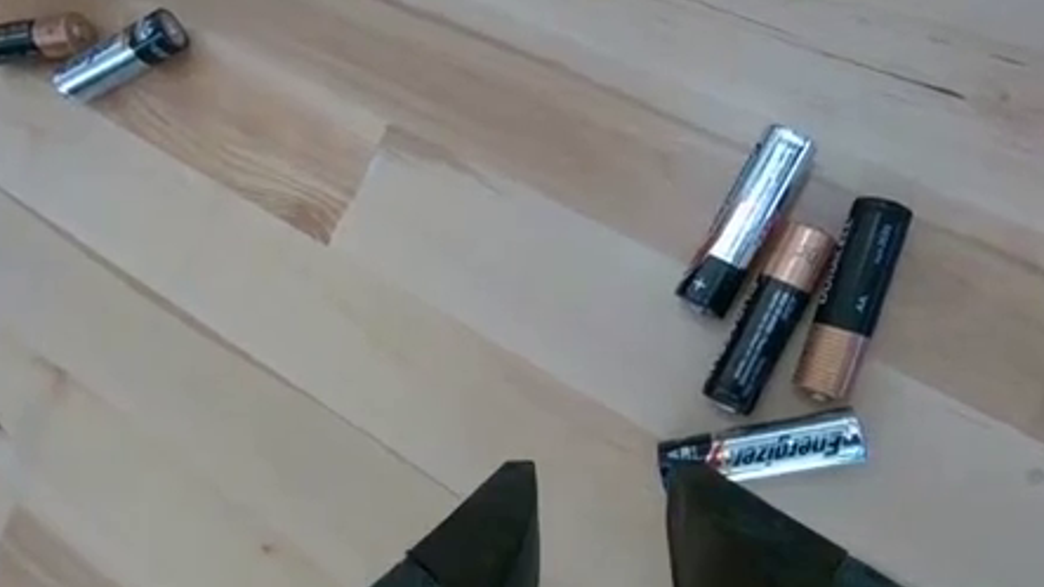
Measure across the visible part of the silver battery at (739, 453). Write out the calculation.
True span ≈ 4.8 cm
Opposite edges: (661, 466), (863, 433)
Span in the image = √((863 − 661)² + (466 − 433)²) = 205 px
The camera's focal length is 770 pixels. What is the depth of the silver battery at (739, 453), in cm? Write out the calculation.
Depth = focal length × true span ÷ span in the image = 770 × 4.8 ÷ 205 = 18.0 cm
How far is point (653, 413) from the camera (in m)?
0.21
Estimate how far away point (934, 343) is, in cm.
18.5
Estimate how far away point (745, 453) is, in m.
0.19
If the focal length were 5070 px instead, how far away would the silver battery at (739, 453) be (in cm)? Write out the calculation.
Depth = focal length × true span ÷ span in the image = 5070 × 4.8 ÷ 205 = 118.7 cm
